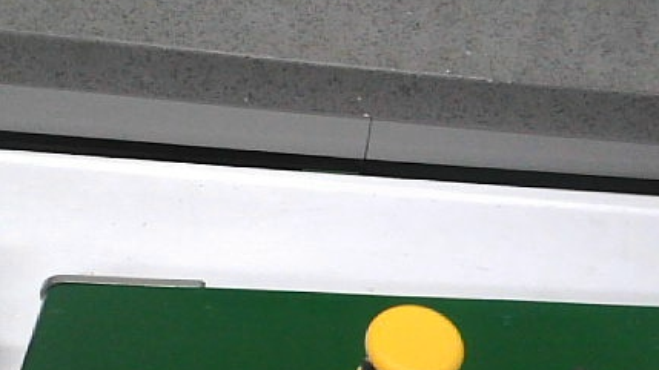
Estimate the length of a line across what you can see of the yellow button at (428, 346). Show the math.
Real size: about 3.8 cm
Edges: (366, 346), (463, 346)
Size in the image = 463 - 366 = 97 px
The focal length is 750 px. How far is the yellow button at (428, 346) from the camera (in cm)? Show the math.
Depth = focal length * real size / size in the image = 750 * 3.8 / 97 = 29.4 cm
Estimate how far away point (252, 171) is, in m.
0.572
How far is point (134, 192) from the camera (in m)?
0.539
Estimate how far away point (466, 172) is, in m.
0.598
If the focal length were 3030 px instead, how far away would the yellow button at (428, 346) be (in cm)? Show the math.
Depth = focal length * real size / size in the image = 3030 * 3.8 / 97 = 118.7 cm
